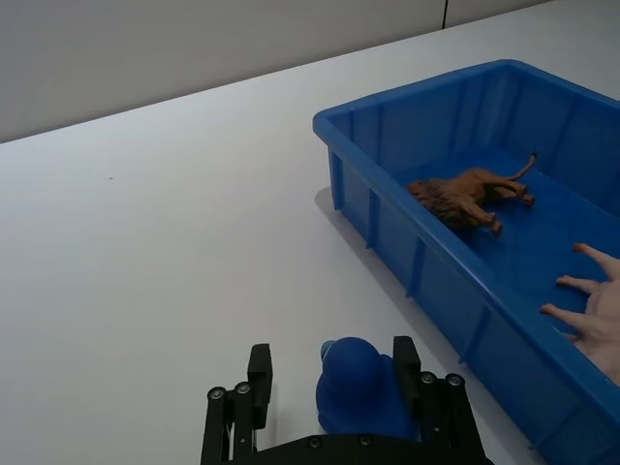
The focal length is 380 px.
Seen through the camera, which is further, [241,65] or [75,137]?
[241,65]

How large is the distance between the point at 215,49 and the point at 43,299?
34.6 cm

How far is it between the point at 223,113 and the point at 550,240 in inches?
13.19

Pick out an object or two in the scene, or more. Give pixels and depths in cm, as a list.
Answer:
- pale pink pig doll (593, 312): 19.1 cm
- brown lion doll (469, 196): 24.3 cm

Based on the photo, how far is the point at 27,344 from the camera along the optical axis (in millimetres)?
222

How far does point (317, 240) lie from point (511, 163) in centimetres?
17.9

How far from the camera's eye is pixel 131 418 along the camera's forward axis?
18.8cm

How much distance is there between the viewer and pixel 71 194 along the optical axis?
327 millimetres

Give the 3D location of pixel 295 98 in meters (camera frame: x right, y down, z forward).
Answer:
(-0.018, -0.148, 0.439)

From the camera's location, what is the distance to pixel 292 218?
28.7cm

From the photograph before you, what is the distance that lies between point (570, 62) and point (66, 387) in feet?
1.930

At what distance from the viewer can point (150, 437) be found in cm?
18.1

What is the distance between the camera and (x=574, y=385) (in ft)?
0.390

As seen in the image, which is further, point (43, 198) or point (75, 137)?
point (75, 137)

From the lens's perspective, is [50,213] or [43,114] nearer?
[50,213]

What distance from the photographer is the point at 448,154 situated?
32.2cm

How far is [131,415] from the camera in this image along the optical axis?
0.619 ft

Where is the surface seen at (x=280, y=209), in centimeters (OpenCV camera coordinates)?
(-2.4, -1.3, 29.5)
